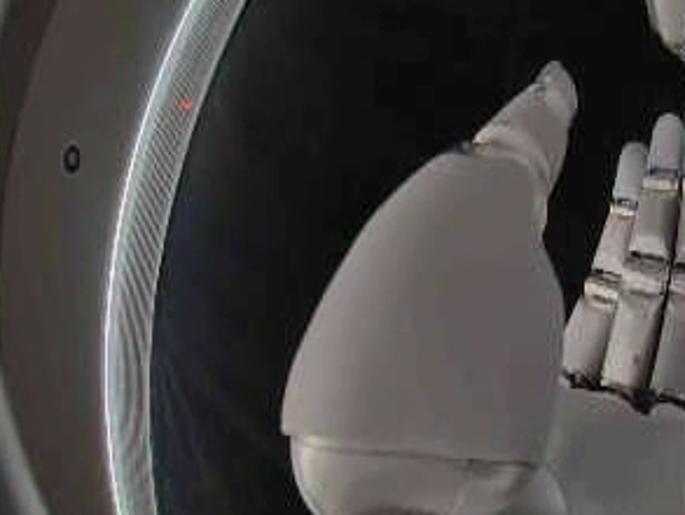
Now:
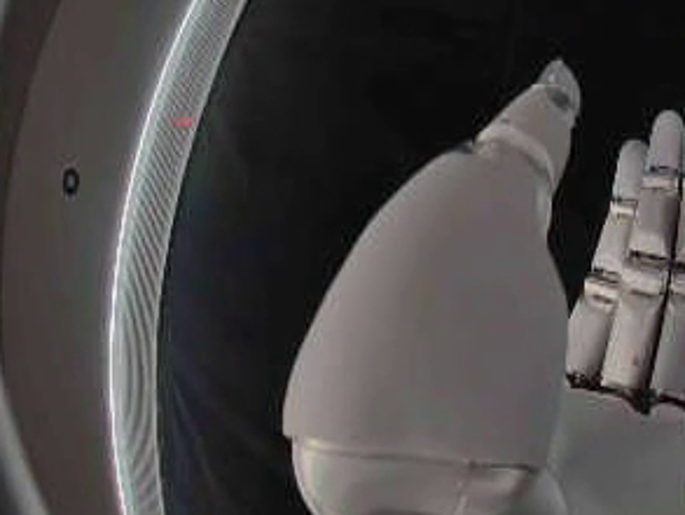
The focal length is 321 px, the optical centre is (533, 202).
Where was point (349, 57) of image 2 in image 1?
[352, 50]
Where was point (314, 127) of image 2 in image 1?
[316, 119]
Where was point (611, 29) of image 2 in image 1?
[613, 37]
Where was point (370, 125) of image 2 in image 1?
[371, 120]
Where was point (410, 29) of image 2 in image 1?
[413, 26]
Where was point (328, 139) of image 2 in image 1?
[329, 131]
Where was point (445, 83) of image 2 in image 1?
[446, 82]
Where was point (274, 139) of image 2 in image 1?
[276, 128]
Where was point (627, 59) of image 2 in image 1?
[628, 68]
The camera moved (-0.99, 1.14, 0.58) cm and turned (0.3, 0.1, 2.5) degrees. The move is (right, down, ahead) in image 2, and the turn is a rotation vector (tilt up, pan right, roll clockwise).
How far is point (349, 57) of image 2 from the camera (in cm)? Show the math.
Same point in image 1: (352, 50)
Lens distortion: too large to triangulate
Depth by eye: about 81.5 cm
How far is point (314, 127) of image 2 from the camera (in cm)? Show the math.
Same point in image 1: (316, 119)
Lens distortion: too large to triangulate
Depth by eye: about 77.1 cm
